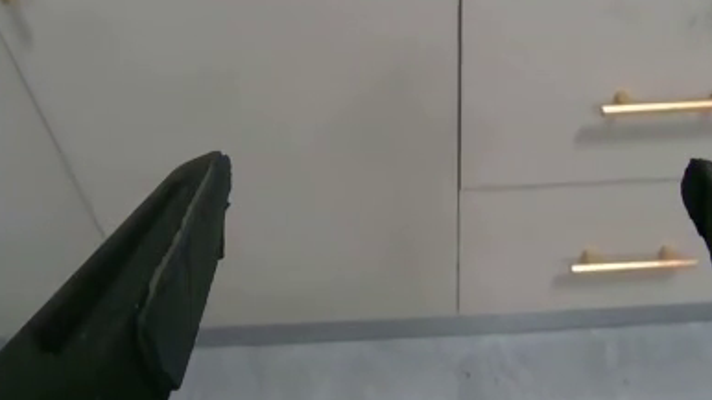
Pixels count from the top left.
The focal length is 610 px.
Can you tell me whether the surface at [369, 163] or the surface at [688, 290] is closer to the camera?
the surface at [369, 163]
Can you tell me whether the surface at [401, 271] or the surface at [63, 50] is closer to the camera?
the surface at [63, 50]
Can you tell me whether the surface at [410, 164] or the surface at [331, 384] is closer to the camera?
the surface at [410, 164]
Camera-to-surface at [425, 389] range?
~30.6 in
How far would I have to move to get from the surface at [425, 389] to the surface at [369, 163] in a straight line?
~13.5 in
